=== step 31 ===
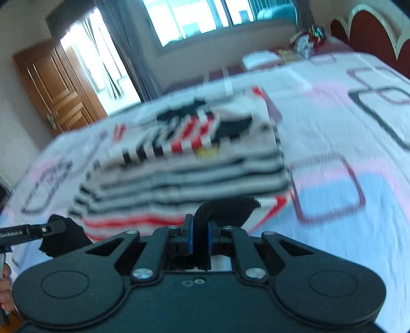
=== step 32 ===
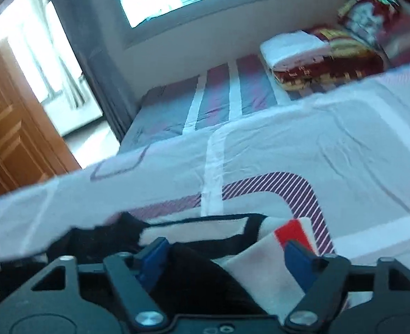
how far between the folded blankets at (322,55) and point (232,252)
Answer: 1073 millimeters.
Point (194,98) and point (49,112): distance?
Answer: 3236 millimeters.
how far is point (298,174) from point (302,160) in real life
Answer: 23 millimeters.
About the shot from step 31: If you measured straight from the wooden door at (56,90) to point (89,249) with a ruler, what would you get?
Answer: 2564 millimeters.
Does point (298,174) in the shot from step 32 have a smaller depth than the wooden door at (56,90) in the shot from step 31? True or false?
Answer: True.
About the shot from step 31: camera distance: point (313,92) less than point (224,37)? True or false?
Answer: True.
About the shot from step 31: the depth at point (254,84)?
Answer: 555 millimeters.
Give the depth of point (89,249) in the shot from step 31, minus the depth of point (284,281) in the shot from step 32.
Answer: -96 millimeters.
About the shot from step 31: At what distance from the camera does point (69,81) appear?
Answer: 1821 millimeters.
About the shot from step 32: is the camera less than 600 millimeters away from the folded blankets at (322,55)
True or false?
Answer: False.
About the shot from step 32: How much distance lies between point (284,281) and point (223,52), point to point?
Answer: 1770 millimeters.
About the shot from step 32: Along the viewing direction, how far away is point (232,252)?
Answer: 209 millimeters.
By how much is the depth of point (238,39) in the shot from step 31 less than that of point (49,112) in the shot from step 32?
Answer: 1859 millimeters.
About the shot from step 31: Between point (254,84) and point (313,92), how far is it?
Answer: 204 millimeters.
